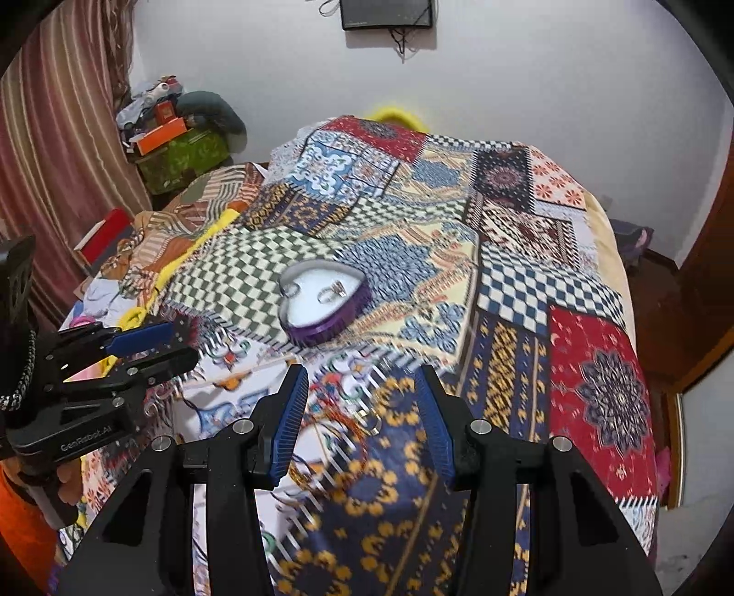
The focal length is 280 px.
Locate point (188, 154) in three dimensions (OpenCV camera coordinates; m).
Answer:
(-0.916, -0.803, 1.175)

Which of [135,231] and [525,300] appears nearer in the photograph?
[525,300]

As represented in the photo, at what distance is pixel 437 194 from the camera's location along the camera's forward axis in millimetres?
520

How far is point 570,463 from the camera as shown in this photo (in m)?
0.052

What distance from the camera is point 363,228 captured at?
44.0 cm

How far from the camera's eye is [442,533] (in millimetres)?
117

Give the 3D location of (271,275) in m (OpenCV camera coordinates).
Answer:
(-0.113, -0.035, 0.355)

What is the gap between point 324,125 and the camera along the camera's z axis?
23.78 inches

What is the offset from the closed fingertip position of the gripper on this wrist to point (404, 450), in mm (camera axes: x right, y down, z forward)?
(30, 64, 42)

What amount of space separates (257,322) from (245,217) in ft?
1.037

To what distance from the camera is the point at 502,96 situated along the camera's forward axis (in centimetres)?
90.0

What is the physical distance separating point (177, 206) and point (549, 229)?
1216 millimetres

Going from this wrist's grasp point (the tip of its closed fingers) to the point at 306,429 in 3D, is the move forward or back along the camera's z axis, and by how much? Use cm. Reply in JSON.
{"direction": "forward", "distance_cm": 6.0}

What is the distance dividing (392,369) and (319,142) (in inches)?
20.99

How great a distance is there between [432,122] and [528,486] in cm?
142.0

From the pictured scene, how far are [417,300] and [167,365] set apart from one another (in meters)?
0.225

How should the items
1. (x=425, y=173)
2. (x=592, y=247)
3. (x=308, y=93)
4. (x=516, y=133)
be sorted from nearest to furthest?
(x=592, y=247)
(x=425, y=173)
(x=516, y=133)
(x=308, y=93)

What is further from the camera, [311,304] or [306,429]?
[311,304]

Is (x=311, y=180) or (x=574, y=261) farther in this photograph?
(x=311, y=180)

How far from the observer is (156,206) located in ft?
4.698

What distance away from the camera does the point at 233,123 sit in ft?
4.203

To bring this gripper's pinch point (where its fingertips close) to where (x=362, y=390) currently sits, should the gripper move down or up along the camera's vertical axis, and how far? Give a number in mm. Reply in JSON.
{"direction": "down", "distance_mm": 31}

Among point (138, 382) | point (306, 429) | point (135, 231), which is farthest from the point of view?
point (135, 231)

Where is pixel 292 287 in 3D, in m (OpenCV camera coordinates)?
(-0.073, -0.017, 0.308)

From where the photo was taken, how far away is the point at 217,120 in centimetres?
121.4

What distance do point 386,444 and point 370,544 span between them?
7.3 cm

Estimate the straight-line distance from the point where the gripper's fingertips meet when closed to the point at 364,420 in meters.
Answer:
0.080
